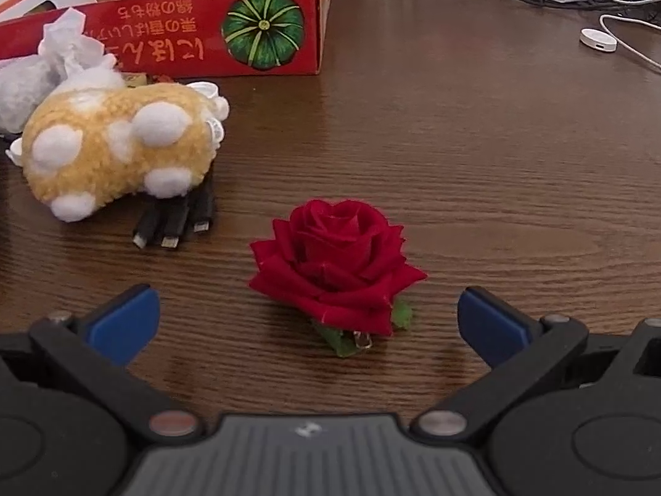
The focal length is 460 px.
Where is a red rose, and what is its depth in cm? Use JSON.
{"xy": [333, 262], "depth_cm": 15.1}
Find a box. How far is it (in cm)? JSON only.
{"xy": [139, 6], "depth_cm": 29.9}
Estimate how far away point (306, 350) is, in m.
0.16
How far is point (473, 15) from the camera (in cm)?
44.3
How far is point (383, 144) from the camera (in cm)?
25.8
